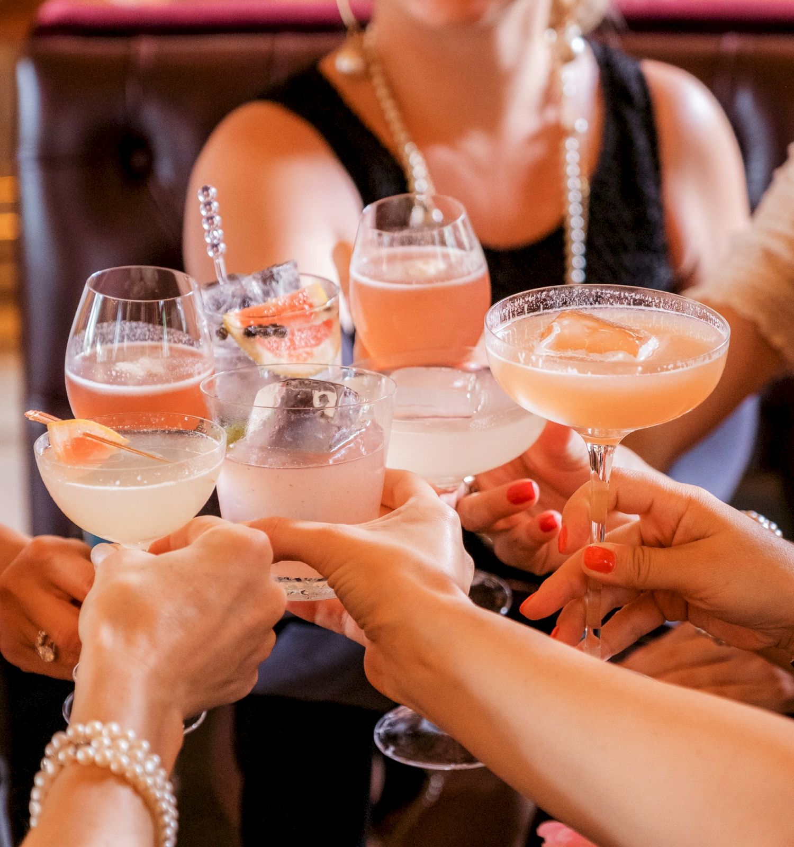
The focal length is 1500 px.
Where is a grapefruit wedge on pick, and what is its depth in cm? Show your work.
Position in the image: (287, 330)
Edge pixels: (228, 333), (339, 329)
Apparent size = √((339 - 228)² + (333 - 329)²) = 111 px
Actual size ≈ 5.1 cm
Distance = focal length · actual size / apparent size = 1500 · 5.1 / 111 = 68.9 cm
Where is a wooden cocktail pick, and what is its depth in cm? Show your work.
Position in the image: (92, 436)
Edge pixels: (25, 413), (170, 461)
Apparent size = √((170 - 25)² + (461 - 413)²) = 153 px
Actual size ≈ 6.4 cm
Distance = focal length · actual size / apparent size = 1500 · 6.4 / 153 = 62.7 cm
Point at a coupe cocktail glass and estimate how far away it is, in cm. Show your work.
Position in the image: (449, 452)
Edge pixels: (428, 767), (459, 347)
Apparent size = √((459 - 428)² + (767 - 347)²) = 421 px
Actual size ≈ 20.0 cm
Distance = focal length · actual size / apparent size = 1500 · 20.0 / 421 = 71.3 cm
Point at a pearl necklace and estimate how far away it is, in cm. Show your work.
Position in the image: (566, 152)
Edge pixels: (340, 69), (589, 190)
Apparent size = √((589 - 340)² + (190 - 69)²) = 277 px
Actual size ≈ 20.8 cm
Distance = focal length · actual size / apparent size = 1500 · 20.8 / 277 = 112.6 cm
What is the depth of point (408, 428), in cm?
69.7
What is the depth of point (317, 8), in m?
1.187
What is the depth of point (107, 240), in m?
1.126
